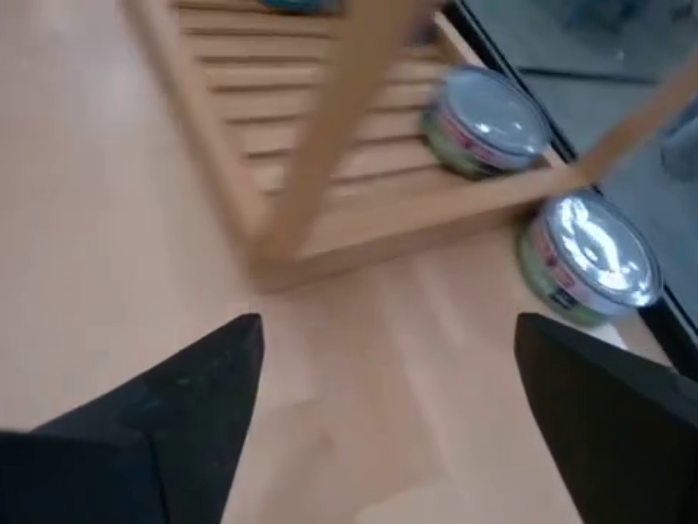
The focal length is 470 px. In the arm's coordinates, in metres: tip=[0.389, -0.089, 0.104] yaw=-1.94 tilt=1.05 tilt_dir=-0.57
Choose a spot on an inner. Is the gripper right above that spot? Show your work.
Inner: pixel (487, 124)
Spot straight below the gripper: (281, 461)
Error right in the picture ~ 0.110 m
Error up in the picture ~ 0.211 m
Picture right, in the arm's axes = (cos(yaw), sin(yaw)) = (cos(-1.94), sin(-1.94)) = (-0.361, -0.933)
Picture up, in the arm's axes = (-sin(yaw), cos(yaw)) = (0.933, -0.361)
Move = error right * picture right + error up * picture up = 0.110 * (-0.361, -0.933) + 0.211 * (0.933, -0.361) = (0.157, -0.179) m
Goal = tip + move = (0.389, -0.089) + (0.157, -0.179) = (0.546, -0.268) m
Length of the move = sqrt(0.157**2 + (-0.179)**2) = 0.238 m
Lined up (within 0.02 m)? 0.238 >= 0.02, so no
